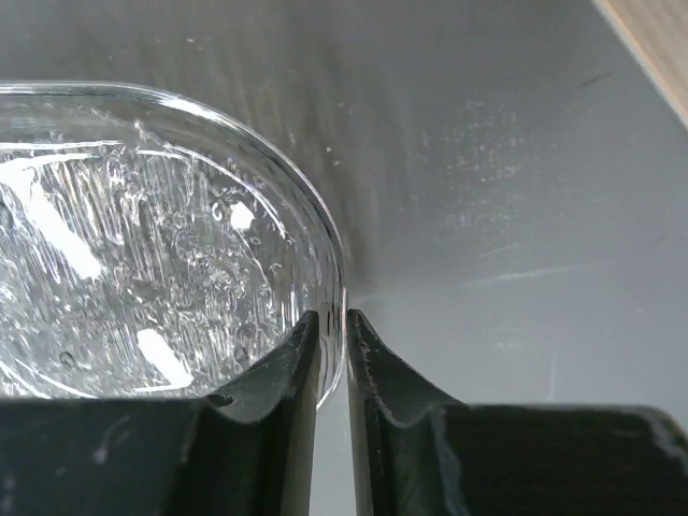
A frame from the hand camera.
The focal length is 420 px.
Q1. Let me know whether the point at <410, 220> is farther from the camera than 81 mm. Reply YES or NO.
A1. YES

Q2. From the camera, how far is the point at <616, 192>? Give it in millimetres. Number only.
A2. 143

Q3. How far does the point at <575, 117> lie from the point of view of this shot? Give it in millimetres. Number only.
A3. 132

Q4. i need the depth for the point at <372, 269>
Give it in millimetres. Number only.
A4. 162

